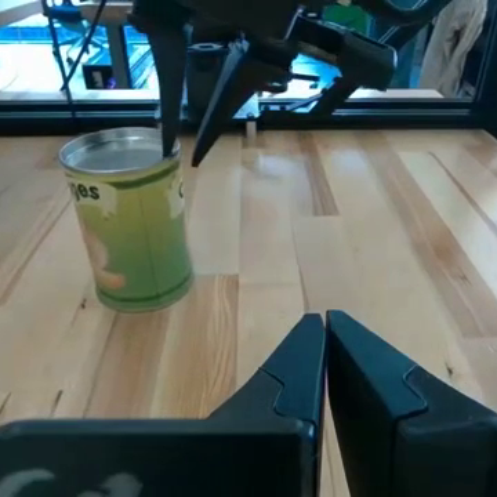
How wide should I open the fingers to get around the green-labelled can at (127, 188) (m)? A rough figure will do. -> 0.06 m
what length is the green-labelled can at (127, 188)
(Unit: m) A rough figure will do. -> 0.11 m
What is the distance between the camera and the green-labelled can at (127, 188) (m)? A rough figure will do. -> 0.24 m
